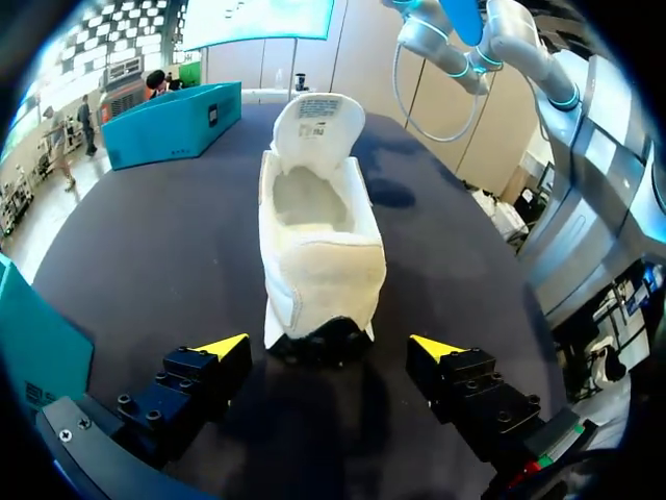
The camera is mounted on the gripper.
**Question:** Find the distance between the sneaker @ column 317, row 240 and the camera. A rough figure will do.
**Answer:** Roughly 4 inches

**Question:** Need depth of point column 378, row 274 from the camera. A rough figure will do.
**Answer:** Roughly 4 inches

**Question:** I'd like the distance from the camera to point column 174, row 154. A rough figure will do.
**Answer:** Roughly 14 inches

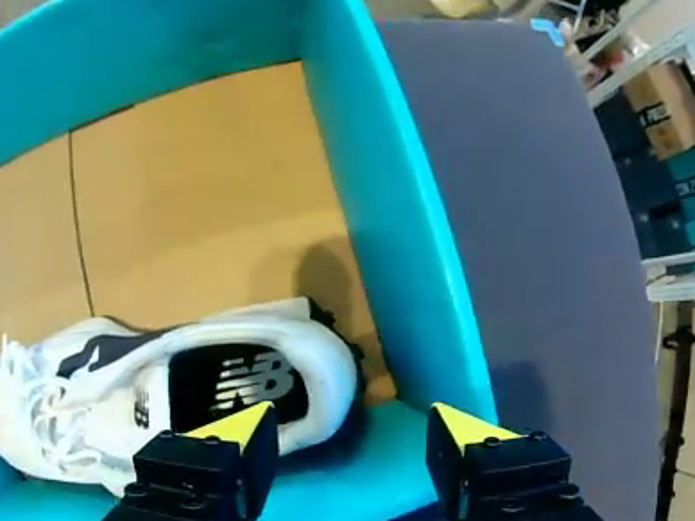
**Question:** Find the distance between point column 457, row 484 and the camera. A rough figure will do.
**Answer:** Roughly 3 inches

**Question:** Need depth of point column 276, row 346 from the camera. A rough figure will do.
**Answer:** Roughly 7 inches

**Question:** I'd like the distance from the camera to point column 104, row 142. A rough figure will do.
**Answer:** Roughly 10 inches

